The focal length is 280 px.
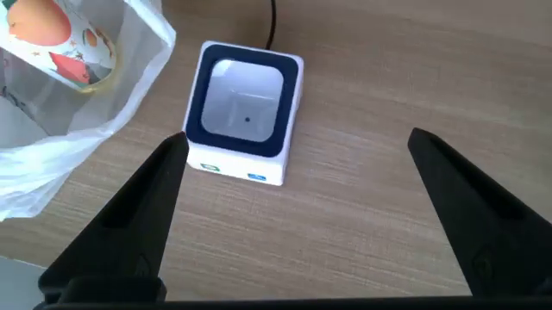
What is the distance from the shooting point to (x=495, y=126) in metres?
0.303

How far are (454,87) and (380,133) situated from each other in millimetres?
104

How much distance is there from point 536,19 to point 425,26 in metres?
0.133

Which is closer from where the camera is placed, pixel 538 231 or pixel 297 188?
pixel 538 231

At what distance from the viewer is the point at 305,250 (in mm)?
270

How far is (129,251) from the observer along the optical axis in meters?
0.071

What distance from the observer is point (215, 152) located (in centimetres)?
23.4

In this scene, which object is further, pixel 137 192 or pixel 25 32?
pixel 25 32

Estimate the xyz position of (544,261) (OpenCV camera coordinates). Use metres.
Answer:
(0.060, 0.024, 0.062)

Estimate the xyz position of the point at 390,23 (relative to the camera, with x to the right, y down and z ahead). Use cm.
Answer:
(13.6, -15.5, 33.1)

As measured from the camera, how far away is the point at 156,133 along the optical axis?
0.974ft

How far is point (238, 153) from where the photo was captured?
0.764ft

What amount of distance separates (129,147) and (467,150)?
14.06 inches

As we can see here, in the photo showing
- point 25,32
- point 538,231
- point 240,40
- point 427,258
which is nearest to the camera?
point 538,231

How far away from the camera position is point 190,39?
328mm

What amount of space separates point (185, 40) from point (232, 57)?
4.63 inches

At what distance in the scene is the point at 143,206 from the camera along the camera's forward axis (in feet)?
0.268

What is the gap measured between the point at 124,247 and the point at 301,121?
24.9 centimetres

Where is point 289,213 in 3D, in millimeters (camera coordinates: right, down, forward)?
(14, 60, 278)

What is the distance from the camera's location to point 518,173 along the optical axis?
29.2 cm

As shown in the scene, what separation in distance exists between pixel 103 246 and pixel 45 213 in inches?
11.06

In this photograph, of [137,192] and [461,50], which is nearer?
[137,192]

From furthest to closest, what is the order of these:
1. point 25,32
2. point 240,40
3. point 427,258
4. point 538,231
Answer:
point 240,40 > point 427,258 > point 25,32 > point 538,231
